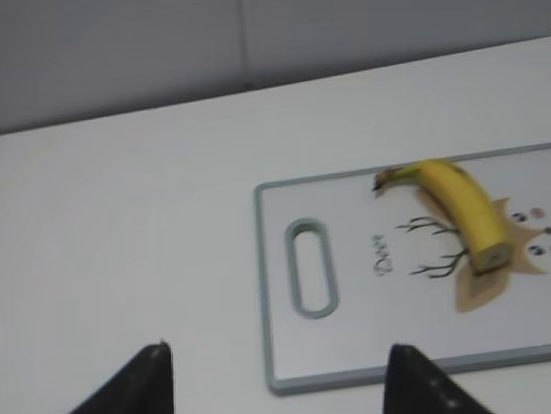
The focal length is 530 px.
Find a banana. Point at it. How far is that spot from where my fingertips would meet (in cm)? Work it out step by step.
Where the fingertips would meet: pixel (276, 385), depth ~ 12.0 cm
Banana: pixel (467, 202), depth ~ 46.7 cm
Ahead = object depth - fingertip depth = 46.7 - 12.0 = 34.7 cm
Right of the fingertips ~ 17.3 cm
Down from the fingertips ~ -6.7 cm
Distance = sqrt(ahead**2 + right**2 + down**2) = sqrt(34.7**2 + 17.3**2 + (-6.7)**2) = 39.3 cm
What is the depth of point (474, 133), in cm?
57.5
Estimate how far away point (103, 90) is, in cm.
66.9
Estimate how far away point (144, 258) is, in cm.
51.9
